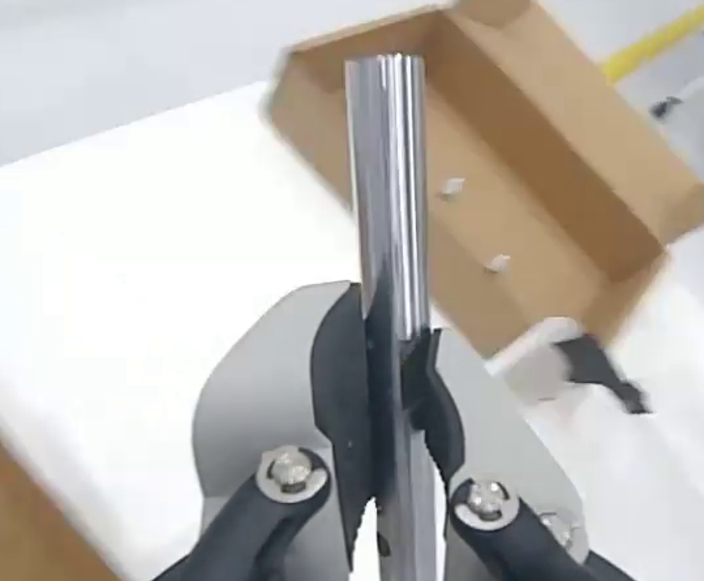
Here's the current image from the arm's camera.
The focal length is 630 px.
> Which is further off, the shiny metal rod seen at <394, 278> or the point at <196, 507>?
the point at <196, 507>
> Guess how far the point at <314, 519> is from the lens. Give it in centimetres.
8.8 centimetres
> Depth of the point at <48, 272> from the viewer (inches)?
15.0 inches
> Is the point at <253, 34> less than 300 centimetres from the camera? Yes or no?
yes
